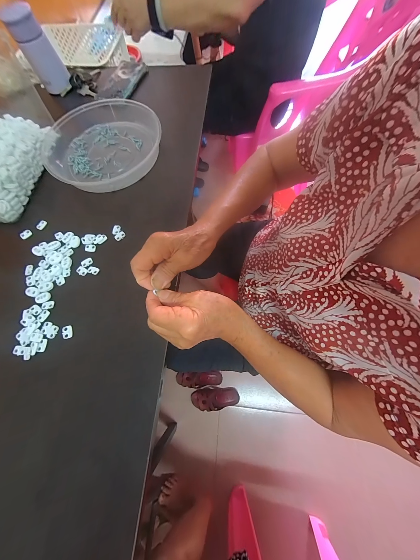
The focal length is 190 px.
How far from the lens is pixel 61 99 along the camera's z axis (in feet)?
1.656

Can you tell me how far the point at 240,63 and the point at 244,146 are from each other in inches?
12.21

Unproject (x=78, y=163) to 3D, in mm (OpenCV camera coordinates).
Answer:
(-283, -249, 399)

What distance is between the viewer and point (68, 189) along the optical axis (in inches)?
14.31

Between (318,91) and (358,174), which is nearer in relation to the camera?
(358,174)

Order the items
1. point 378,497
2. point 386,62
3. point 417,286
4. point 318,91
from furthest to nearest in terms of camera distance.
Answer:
point 378,497 > point 318,91 > point 386,62 > point 417,286

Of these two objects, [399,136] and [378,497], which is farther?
[378,497]

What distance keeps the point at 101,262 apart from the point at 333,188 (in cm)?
35.2

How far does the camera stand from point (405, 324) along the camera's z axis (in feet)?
0.513

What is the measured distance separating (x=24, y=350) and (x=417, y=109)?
507 millimetres

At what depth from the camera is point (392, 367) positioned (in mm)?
167

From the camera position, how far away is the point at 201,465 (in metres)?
0.855

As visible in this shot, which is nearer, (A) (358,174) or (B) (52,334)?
(A) (358,174)

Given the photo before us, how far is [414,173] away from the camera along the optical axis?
0.412ft

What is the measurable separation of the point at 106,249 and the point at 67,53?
2.983 feet

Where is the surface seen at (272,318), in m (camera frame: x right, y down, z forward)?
(0.113, 0.068, 0.335)

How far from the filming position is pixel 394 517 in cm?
102.3

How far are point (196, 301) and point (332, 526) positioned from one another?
1657 millimetres

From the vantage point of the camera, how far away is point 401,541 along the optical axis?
961mm

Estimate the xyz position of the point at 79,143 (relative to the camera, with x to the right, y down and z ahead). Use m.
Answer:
(-0.294, -0.308, 0.421)

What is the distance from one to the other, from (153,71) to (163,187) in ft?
1.326

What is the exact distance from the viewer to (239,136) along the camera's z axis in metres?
0.876

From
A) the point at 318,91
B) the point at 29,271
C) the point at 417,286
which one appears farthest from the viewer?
the point at 318,91
